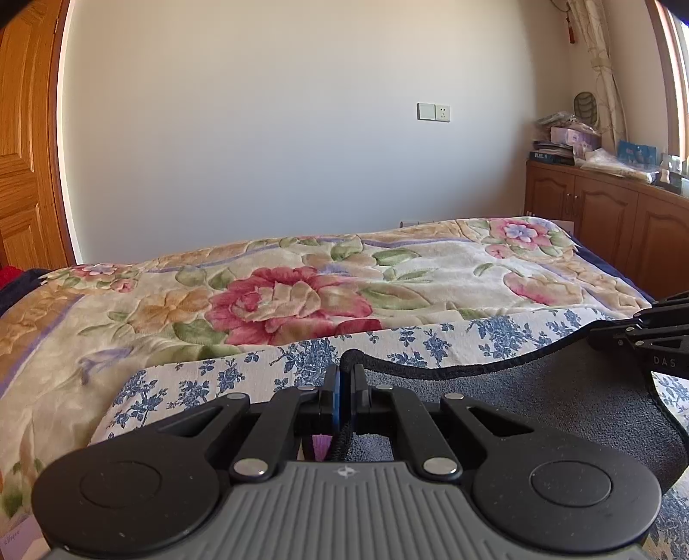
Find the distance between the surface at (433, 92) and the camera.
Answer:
129 centimetres
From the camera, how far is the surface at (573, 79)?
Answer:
126 centimetres
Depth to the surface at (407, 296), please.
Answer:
52 centimetres
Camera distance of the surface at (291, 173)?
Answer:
138 centimetres
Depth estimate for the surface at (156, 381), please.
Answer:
30 centimetres
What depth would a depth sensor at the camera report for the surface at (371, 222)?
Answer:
154 centimetres
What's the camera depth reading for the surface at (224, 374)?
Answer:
32 centimetres
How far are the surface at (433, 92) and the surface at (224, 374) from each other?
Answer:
156 centimetres
